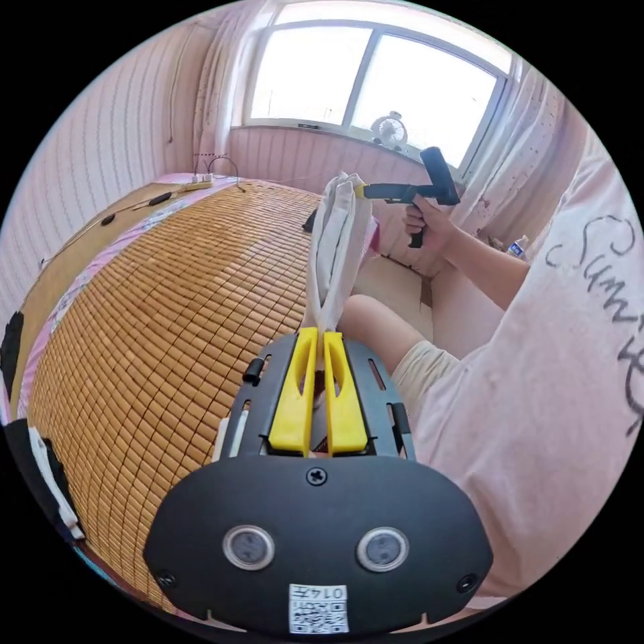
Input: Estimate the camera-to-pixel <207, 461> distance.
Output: 0.265 m
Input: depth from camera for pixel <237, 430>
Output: 0.060 m
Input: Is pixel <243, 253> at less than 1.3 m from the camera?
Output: yes
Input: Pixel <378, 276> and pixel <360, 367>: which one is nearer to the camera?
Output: pixel <360, 367>
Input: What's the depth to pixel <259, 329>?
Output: 0.429 m
